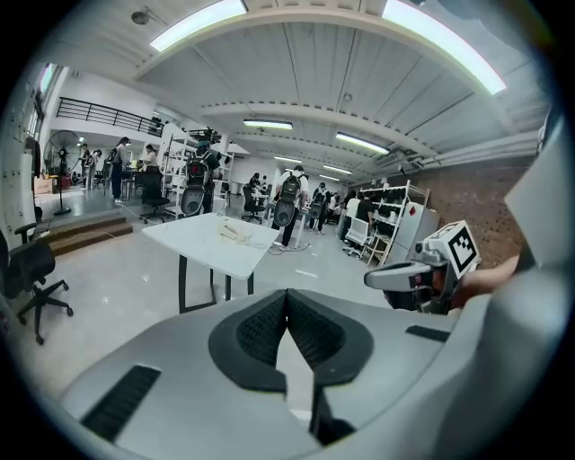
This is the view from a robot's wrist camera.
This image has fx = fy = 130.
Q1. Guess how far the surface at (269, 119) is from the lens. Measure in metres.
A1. 2.82 m

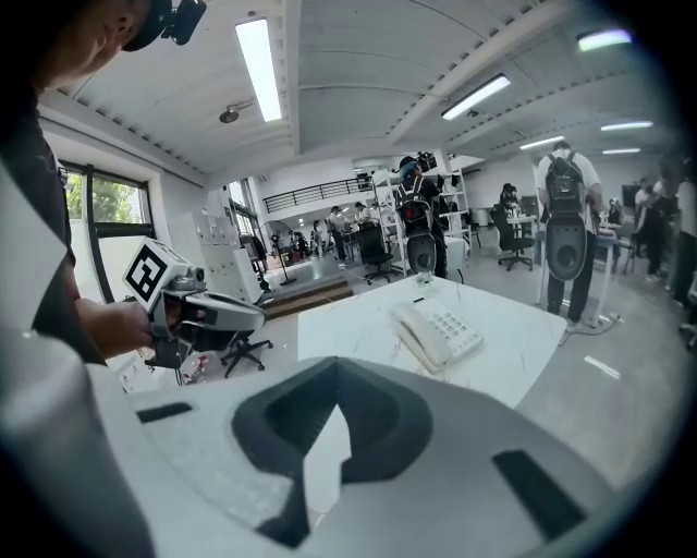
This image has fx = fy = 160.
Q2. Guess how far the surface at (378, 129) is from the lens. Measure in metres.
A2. 2.47 m

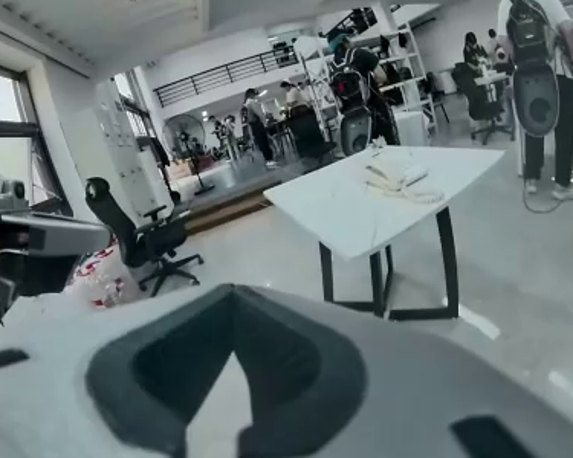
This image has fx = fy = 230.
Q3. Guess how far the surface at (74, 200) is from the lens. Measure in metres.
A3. 1.76 m

